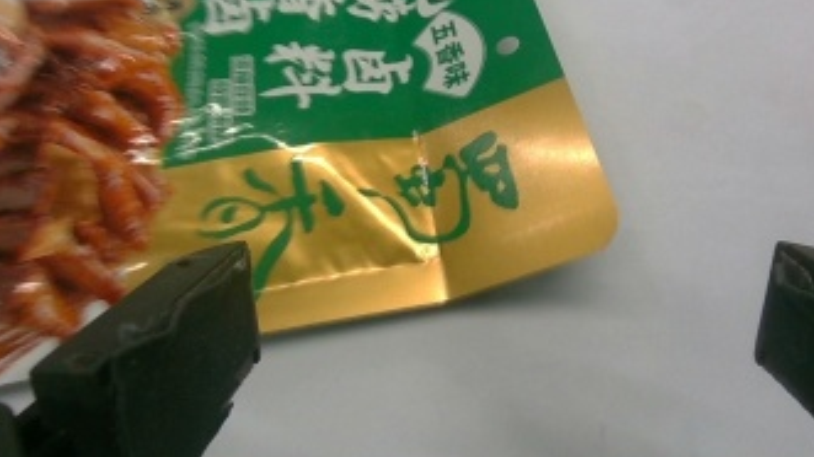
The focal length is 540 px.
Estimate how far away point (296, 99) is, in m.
0.185
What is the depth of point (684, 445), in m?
0.147
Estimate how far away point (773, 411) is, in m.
0.152
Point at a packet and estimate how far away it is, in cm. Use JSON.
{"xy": [375, 148], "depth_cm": 17.9}
